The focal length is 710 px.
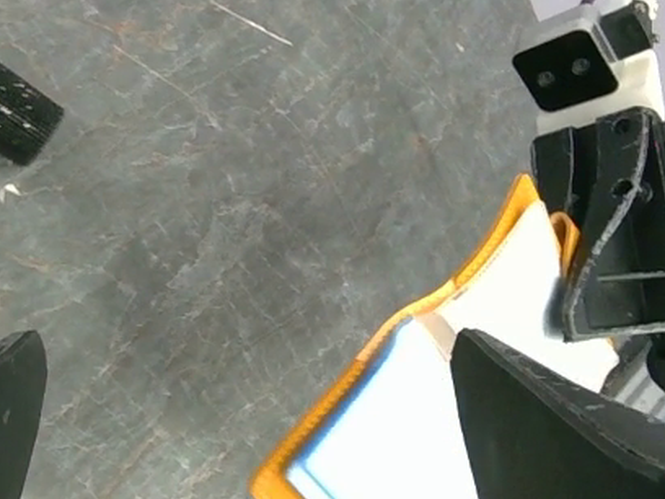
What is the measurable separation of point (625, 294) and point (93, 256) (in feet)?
0.88

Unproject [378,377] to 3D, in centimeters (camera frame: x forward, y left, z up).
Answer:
(24.0, -1.5, -4.3)

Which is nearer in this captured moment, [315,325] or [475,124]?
[315,325]

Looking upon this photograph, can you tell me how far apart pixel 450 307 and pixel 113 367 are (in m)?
0.21

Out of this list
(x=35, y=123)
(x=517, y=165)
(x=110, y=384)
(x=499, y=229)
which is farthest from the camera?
(x=517, y=165)

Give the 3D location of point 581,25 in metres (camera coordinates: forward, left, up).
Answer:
(0.346, -0.116, 0.105)

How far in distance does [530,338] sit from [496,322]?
0.072ft

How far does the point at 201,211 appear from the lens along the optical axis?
44.1cm

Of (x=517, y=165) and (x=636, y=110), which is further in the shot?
(x=517, y=165)

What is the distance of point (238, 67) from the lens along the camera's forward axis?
19.13 inches

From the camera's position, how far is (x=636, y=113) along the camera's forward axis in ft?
1.07

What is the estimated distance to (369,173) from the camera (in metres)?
0.55

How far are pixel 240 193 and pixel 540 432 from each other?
373mm

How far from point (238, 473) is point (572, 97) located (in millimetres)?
279

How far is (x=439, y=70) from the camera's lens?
2.064 feet

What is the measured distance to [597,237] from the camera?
30.1 cm

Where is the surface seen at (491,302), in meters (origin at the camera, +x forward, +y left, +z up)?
(0.262, -0.056, -0.019)

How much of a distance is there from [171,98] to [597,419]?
1.281ft

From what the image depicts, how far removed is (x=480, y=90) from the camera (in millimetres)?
661

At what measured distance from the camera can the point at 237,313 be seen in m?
0.44

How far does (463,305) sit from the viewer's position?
254 millimetres

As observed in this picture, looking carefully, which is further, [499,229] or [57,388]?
[57,388]

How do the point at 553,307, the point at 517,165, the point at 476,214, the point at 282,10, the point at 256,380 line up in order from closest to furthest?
the point at 553,307, the point at 256,380, the point at 282,10, the point at 476,214, the point at 517,165
